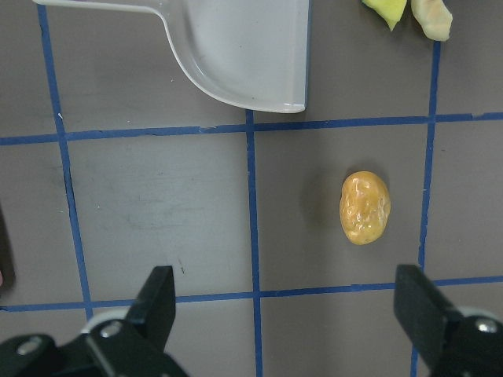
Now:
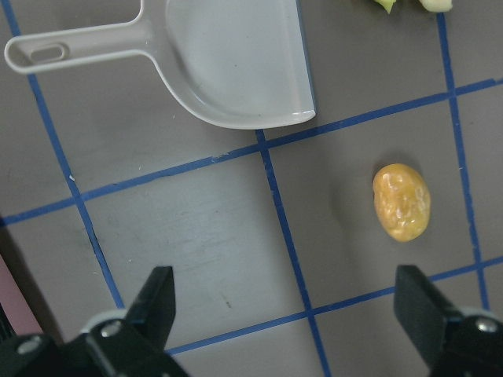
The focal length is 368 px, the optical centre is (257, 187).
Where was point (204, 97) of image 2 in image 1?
[204, 68]
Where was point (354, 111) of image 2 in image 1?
[340, 115]
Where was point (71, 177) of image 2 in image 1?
[59, 114]
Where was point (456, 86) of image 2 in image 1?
[437, 112]
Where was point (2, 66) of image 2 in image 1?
out of view
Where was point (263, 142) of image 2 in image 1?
[251, 124]
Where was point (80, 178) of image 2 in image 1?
[68, 118]
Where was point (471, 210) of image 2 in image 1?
[425, 230]
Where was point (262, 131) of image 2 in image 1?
[252, 113]
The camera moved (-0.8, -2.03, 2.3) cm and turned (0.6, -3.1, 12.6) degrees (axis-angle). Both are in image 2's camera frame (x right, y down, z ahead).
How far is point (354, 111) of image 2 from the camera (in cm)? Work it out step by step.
Match in image 1: (340, 115)
Lens distortion: small
Corrected for the turn = (340, 115) rotated by (-0.6, 3.1, -12.6) degrees = (343, 99)
Parallax in y = 99 − 111 = -12 px
Pixels from centre = 99 − 187 = -88 px
Depth = (focal length × move down − pixels from centre × move ahead) / parallax = (368 × (-2.03) − (-88) × 2.3) / (-12) = (-747.04 − (-202.4)) / (-12) = -544.64 / (-12) = 45.4 cm
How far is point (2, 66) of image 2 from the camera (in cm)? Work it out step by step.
Match in image 1: out of view, so can't triangulate
Depth by eye ≈ 42.1 cm
